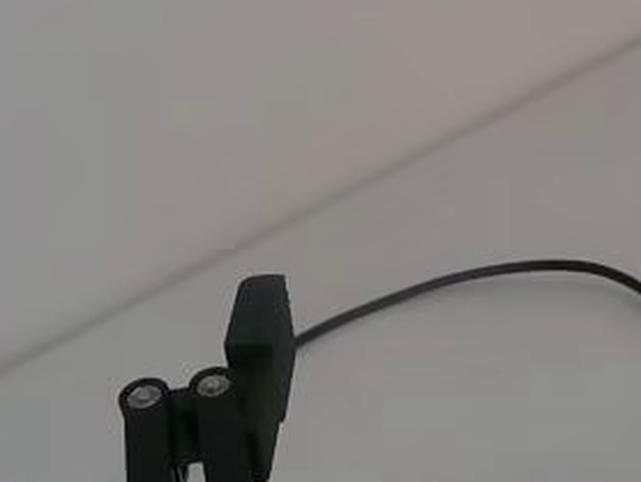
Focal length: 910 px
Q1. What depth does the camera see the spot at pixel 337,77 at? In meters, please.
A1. 0.497

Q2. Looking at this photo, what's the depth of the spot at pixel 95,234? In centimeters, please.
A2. 46.3

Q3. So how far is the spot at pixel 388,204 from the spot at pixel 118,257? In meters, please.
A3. 0.140

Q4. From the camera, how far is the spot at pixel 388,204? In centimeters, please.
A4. 49.0

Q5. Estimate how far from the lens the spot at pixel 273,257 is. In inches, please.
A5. 18.9

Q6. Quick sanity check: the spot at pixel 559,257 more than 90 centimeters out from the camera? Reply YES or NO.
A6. NO

